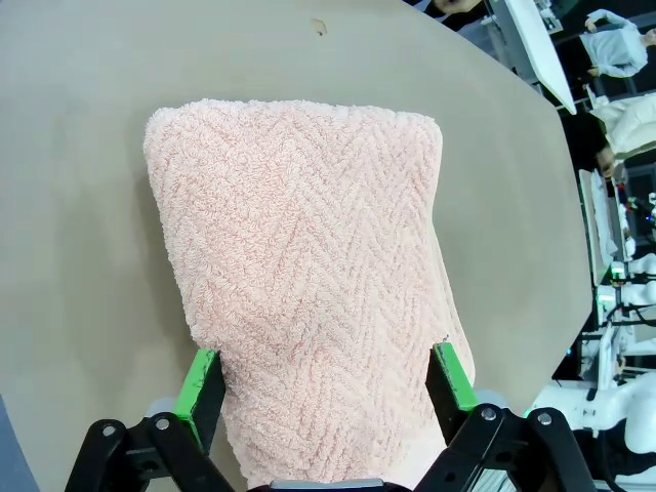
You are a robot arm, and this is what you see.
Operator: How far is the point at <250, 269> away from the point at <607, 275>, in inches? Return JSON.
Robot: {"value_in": 92.5}
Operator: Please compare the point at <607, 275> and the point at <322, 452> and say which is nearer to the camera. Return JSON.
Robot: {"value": "point at <322, 452>"}
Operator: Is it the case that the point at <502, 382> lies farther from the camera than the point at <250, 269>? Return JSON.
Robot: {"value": true}
